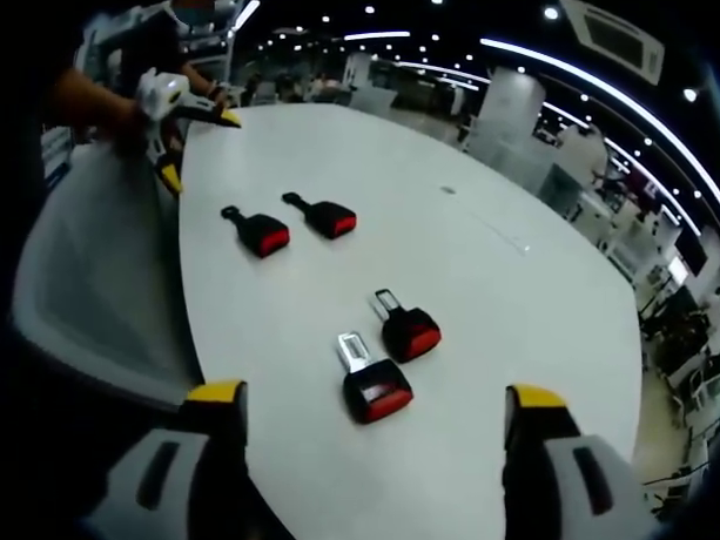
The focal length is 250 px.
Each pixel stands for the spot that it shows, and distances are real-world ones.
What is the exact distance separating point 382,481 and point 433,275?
0.27m

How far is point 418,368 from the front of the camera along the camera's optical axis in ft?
0.76

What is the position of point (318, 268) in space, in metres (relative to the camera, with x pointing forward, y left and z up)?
(0.311, 0.052, 0.002)

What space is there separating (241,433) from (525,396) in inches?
4.96

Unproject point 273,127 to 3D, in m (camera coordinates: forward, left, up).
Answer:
(0.877, 0.366, 0.602)

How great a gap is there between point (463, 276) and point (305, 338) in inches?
9.69

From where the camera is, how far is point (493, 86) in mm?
3297

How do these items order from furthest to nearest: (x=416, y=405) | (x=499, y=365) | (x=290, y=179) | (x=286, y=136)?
(x=286, y=136) → (x=290, y=179) → (x=499, y=365) → (x=416, y=405)

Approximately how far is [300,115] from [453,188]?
999 mm

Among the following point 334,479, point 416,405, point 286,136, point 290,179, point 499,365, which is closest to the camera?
point 334,479

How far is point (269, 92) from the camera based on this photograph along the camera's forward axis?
354.0 centimetres

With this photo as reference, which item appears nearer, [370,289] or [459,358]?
[459,358]

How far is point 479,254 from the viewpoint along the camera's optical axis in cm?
40.9

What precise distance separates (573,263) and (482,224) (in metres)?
0.33

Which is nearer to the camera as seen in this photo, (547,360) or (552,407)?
(552,407)

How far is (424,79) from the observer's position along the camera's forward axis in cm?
403.2

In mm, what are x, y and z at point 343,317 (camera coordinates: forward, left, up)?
(263, 18, -51)

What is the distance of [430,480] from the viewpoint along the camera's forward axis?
14.7 centimetres

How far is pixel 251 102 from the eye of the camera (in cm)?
353.3

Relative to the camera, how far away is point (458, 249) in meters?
0.40

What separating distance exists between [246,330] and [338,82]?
5.13 meters

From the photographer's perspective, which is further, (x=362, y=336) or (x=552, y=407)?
(x=362, y=336)

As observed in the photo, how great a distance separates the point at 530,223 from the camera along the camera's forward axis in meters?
0.60
